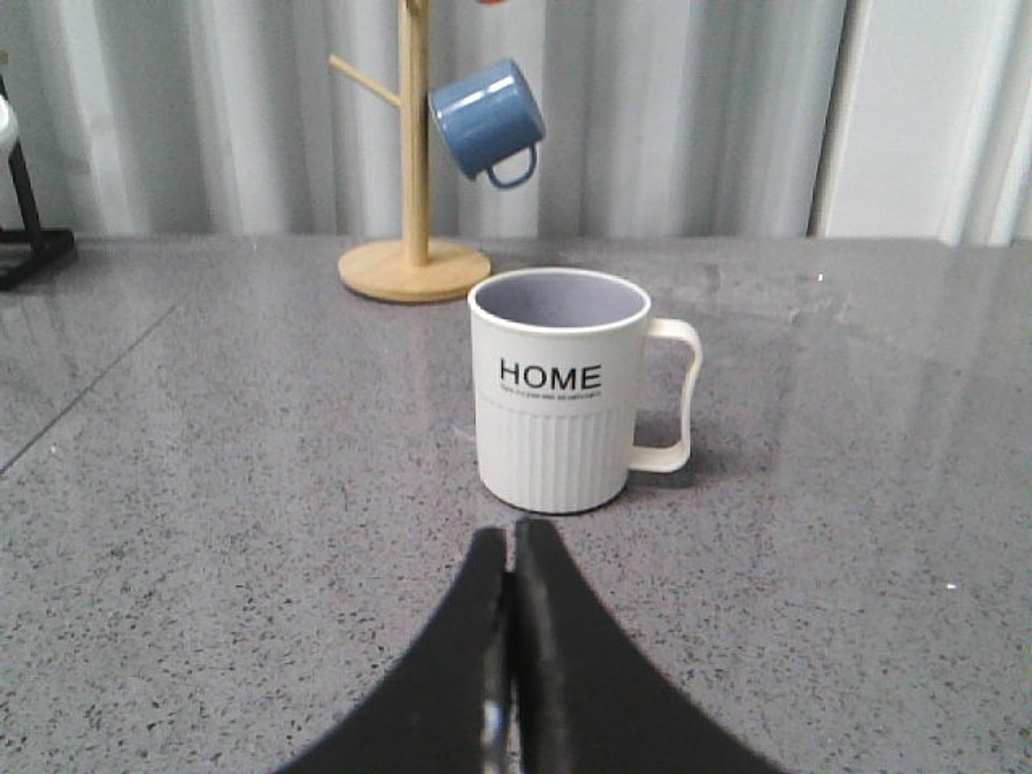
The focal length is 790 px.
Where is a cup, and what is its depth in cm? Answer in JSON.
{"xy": [557, 334], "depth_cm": 32.5}
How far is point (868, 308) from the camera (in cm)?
61.6
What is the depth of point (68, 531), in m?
0.36
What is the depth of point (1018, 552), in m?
0.35
